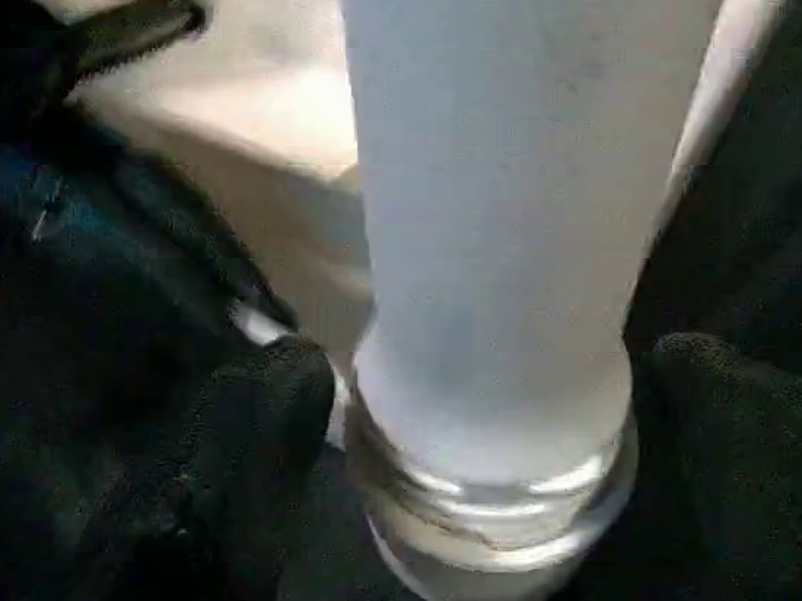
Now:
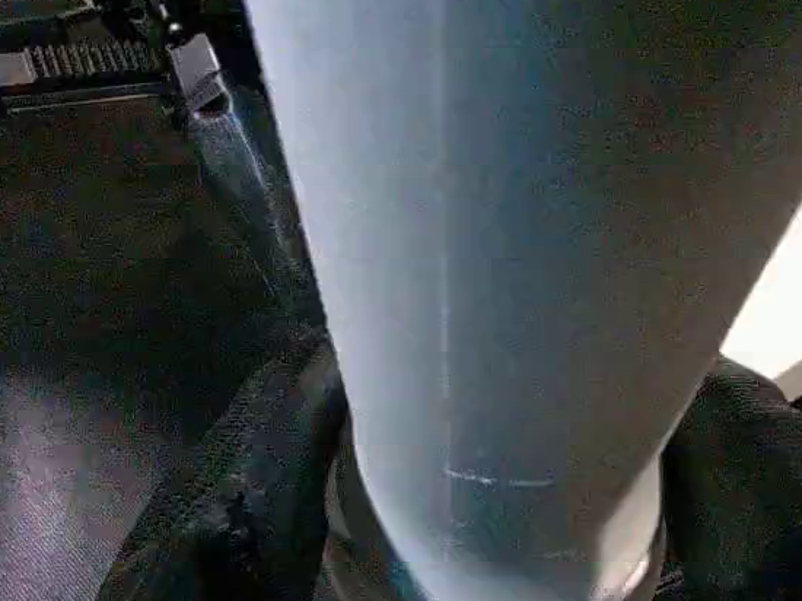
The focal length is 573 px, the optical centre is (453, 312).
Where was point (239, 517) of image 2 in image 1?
on the gripper
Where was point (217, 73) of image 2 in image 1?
out of view
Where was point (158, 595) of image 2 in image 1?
on the gripper
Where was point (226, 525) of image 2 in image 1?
on the gripper
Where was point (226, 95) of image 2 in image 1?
out of view
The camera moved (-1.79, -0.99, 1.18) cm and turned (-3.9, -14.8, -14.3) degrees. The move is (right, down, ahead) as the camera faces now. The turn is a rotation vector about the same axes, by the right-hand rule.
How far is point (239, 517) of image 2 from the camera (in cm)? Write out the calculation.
Match in image 1: it moves with the camera, so can't triangulate
Depth by eye ≈ 6.4 cm
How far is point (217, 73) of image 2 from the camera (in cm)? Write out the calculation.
Match in image 1: out of view, so can't triangulate
Depth by eye ≈ 15.5 cm
